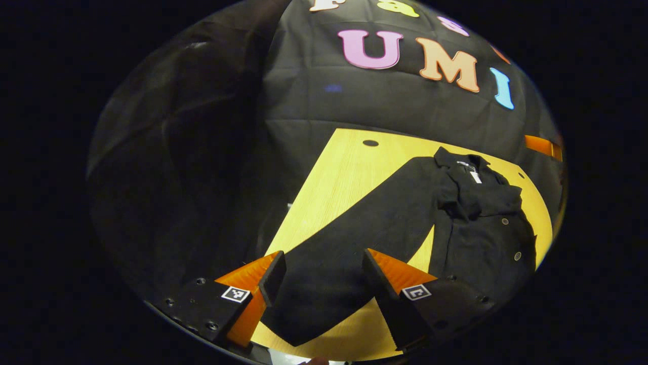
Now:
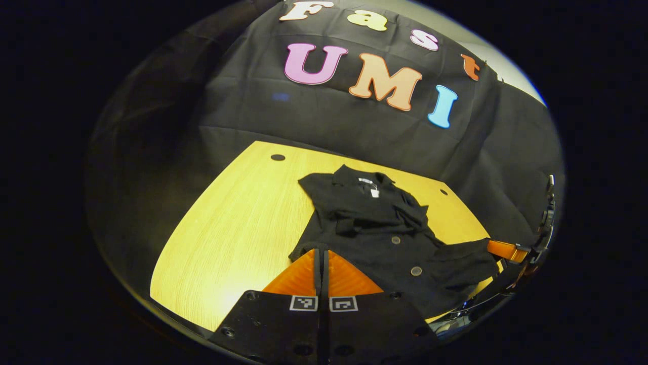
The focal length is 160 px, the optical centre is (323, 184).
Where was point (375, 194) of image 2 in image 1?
[476, 177]
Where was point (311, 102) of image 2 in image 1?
[385, 86]
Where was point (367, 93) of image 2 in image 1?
[438, 75]
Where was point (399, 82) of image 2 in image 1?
[460, 64]
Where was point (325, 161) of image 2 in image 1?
[418, 144]
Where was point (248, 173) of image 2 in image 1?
[349, 160]
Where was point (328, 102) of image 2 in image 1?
[400, 86]
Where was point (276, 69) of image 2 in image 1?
[335, 56]
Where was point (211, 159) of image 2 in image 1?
[287, 154]
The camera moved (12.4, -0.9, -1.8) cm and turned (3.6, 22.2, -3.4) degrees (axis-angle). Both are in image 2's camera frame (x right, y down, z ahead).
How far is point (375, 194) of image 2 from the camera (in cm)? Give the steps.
Match in image 1: (476, 177)
Lens distortion: too large to triangulate
Depth by eye ~ 40.5 cm
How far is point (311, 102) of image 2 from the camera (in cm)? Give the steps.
Match in image 1: (385, 86)
Lens distortion: too large to triangulate
Depth by eye ~ 66.3 cm
